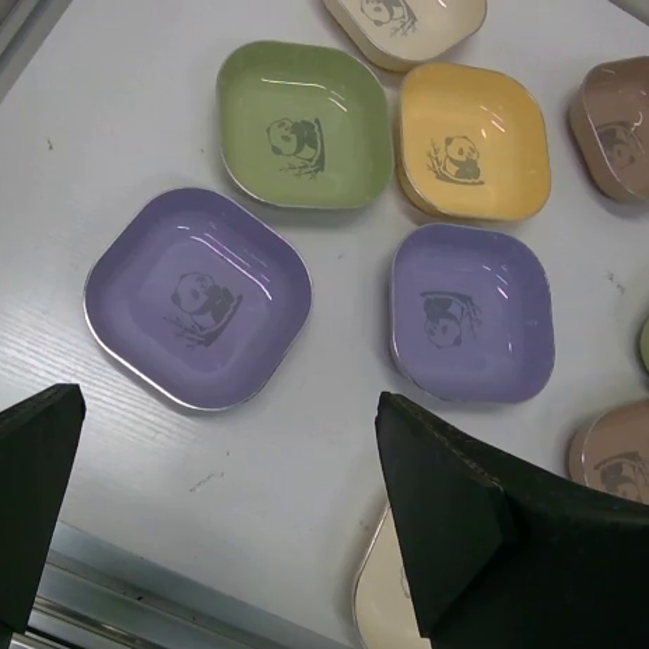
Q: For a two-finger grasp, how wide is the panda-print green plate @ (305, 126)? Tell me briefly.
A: Looks like 14.0 centimetres.
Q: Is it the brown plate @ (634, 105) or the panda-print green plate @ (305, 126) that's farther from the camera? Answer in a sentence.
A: I think the brown plate.
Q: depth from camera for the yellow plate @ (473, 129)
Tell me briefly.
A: About 50.2 centimetres.
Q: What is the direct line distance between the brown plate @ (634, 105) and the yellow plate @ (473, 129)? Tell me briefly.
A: roughly 19.6 centimetres
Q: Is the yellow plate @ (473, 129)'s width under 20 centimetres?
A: yes
